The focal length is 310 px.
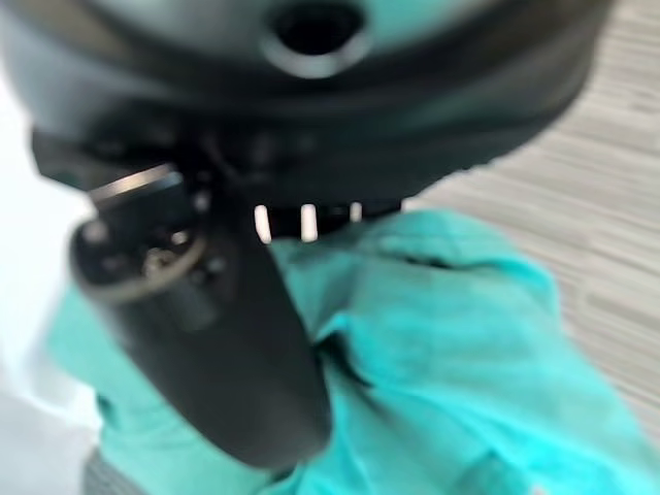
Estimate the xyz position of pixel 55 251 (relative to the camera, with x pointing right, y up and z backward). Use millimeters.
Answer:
(-151, 4, -171)

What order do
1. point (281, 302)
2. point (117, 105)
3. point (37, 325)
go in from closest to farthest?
point (117, 105) < point (281, 302) < point (37, 325)

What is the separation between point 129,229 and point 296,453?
0.07 m

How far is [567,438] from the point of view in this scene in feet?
0.25

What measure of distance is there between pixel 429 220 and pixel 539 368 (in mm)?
52

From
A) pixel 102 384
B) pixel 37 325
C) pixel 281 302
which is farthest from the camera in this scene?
pixel 37 325

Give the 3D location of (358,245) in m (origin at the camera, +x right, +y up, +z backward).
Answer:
(0.010, 0.004, -0.103)

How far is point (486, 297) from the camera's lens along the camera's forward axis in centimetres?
9.0

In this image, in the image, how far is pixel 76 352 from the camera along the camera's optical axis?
0.325 ft

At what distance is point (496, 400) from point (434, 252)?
1.73 inches

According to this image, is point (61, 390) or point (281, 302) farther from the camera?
point (61, 390)

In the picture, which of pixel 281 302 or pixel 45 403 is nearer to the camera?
pixel 281 302

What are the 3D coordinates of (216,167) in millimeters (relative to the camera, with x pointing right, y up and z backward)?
(-22, 18, -62)

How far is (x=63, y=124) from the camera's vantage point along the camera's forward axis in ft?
0.18

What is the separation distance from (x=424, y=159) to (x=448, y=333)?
4.9 centimetres

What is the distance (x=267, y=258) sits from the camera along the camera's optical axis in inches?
2.64

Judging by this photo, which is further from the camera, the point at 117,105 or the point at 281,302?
the point at 281,302

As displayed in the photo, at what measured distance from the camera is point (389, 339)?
3.46 inches

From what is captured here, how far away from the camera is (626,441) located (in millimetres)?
77

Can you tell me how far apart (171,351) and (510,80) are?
7.8cm

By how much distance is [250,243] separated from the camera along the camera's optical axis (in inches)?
2.51

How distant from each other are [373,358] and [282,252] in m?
0.04

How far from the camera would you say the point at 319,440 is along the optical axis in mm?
85
